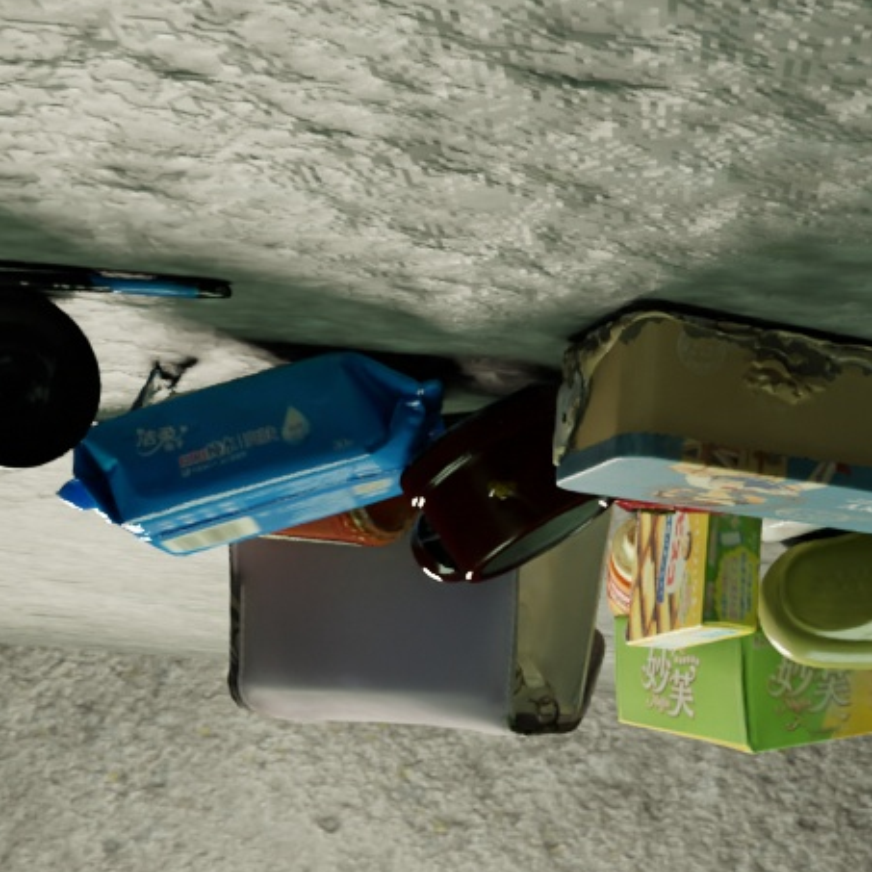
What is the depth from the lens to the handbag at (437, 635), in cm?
92.2
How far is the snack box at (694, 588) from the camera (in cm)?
92.1
